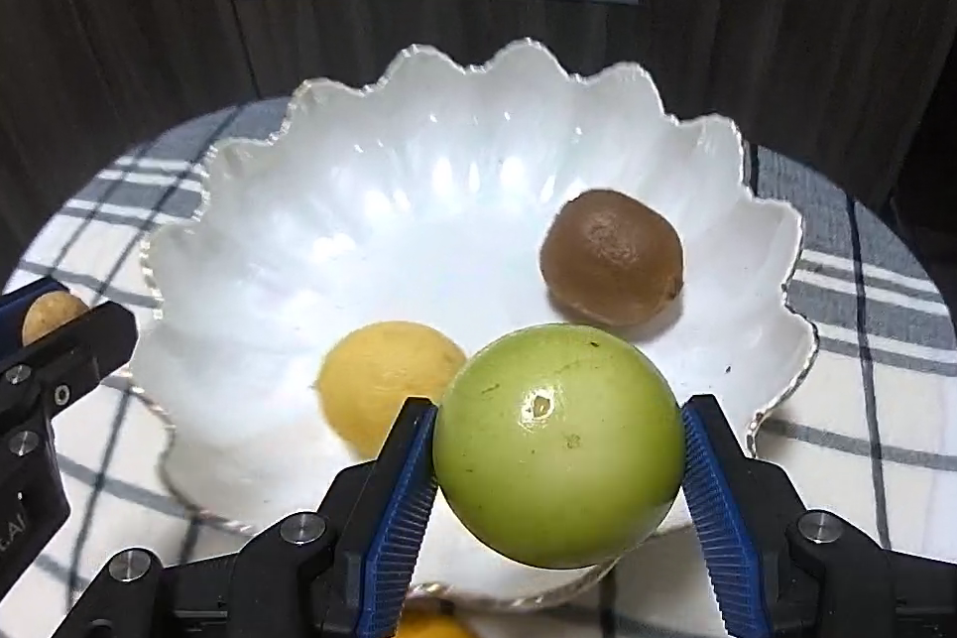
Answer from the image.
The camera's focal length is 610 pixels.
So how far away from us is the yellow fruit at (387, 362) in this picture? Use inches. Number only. 8
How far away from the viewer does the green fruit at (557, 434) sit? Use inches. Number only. 4
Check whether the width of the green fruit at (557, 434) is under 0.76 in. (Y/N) N
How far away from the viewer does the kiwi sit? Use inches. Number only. 10
